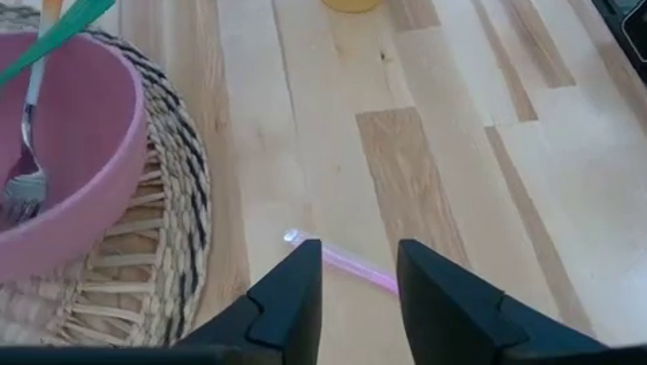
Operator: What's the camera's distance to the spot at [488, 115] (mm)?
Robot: 315
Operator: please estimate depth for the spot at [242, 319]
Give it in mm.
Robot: 65
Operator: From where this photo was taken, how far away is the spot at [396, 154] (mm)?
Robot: 297
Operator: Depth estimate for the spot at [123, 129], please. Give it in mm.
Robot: 238
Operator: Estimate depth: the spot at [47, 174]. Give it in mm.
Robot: 265
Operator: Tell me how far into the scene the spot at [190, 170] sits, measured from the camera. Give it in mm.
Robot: 283
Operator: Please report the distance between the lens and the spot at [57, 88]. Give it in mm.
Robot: 248
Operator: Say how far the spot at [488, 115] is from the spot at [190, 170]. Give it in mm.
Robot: 213
